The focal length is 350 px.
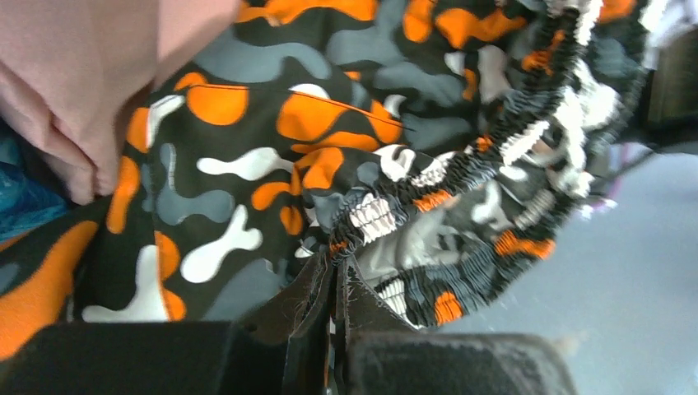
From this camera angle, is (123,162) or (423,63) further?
(423,63)

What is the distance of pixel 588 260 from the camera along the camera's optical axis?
0.386 m

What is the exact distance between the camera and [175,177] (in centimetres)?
15.2

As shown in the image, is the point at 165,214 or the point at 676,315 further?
the point at 676,315

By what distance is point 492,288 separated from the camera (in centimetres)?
18.7

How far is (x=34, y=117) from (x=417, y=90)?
17.6 cm

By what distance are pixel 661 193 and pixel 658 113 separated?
27.1cm

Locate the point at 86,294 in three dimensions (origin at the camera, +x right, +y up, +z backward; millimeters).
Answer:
(-110, -38, -144)

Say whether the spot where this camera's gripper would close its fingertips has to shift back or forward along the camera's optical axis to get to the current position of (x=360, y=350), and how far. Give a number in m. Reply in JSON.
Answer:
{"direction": "back", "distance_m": 0.115}

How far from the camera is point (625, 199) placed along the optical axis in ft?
1.378

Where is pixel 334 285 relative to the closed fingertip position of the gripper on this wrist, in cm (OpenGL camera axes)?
(0.2, 0.0, 4.2)

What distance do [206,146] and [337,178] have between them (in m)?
0.062

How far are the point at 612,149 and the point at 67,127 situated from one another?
0.484 metres

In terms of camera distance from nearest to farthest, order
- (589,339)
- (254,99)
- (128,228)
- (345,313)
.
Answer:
(345,313), (128,228), (254,99), (589,339)

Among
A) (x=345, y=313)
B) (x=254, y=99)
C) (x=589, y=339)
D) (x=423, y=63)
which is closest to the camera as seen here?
(x=345, y=313)

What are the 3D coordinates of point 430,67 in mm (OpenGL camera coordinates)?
(45, 78, -207)

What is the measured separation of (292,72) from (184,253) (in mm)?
102

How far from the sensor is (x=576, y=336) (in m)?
0.381

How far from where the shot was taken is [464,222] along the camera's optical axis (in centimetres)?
19.2

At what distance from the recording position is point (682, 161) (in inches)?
19.32

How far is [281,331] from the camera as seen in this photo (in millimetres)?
71

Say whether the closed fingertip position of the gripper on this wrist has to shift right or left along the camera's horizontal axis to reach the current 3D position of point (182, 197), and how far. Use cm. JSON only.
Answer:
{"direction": "left", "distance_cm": 6.7}

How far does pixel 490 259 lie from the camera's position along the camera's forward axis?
189 millimetres

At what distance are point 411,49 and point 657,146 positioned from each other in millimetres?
219

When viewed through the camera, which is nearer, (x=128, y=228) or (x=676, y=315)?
(x=128, y=228)

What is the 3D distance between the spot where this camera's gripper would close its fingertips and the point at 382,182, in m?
0.044

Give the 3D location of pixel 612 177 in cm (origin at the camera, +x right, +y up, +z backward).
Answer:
(29.7, 2.7, -40.3)
